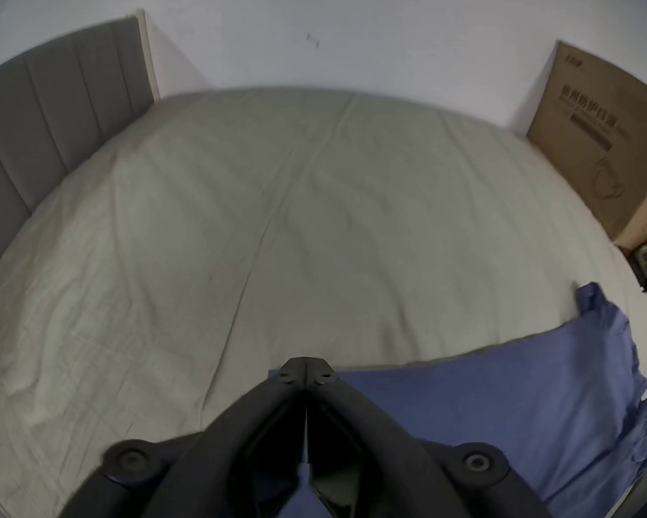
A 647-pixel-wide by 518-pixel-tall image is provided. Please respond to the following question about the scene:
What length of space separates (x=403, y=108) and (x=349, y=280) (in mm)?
641

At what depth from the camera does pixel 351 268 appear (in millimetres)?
255

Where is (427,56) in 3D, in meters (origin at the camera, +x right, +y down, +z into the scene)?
(0.358, -0.658, 0.594)

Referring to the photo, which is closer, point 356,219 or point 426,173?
point 356,219

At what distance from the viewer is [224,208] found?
29.6 centimetres

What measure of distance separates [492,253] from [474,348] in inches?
5.81

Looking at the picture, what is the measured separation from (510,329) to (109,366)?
0.41 meters

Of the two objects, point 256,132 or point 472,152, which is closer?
point 256,132

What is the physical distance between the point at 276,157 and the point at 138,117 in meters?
0.63

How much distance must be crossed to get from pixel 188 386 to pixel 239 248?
0.493 ft

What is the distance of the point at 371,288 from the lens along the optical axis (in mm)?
243

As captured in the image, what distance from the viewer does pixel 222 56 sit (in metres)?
0.60

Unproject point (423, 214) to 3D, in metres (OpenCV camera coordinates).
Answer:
(0.137, -0.060, 0.321)

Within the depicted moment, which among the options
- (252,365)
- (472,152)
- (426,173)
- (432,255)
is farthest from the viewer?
(472,152)

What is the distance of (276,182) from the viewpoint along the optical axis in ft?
1.10

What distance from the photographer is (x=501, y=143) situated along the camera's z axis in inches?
23.12

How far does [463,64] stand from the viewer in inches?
23.30

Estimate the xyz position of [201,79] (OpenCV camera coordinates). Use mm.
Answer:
(-424, -637, 656)

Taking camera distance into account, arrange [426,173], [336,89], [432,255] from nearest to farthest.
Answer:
[432,255]
[426,173]
[336,89]

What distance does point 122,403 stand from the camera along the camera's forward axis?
145 millimetres

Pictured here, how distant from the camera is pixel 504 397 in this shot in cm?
17.4

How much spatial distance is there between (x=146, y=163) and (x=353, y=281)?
16.87 inches

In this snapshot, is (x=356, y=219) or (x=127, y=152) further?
(x=127, y=152)
